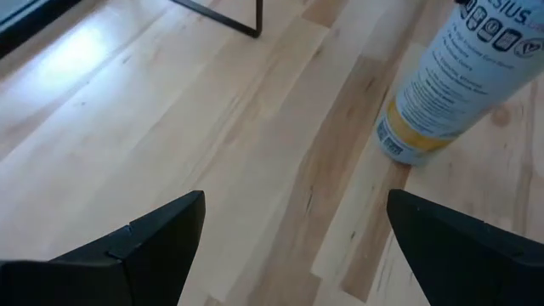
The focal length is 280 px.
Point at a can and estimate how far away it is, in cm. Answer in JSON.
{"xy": [482, 59], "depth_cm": 14.2}
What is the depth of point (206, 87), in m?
0.274
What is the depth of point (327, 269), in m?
0.203
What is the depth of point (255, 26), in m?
0.316
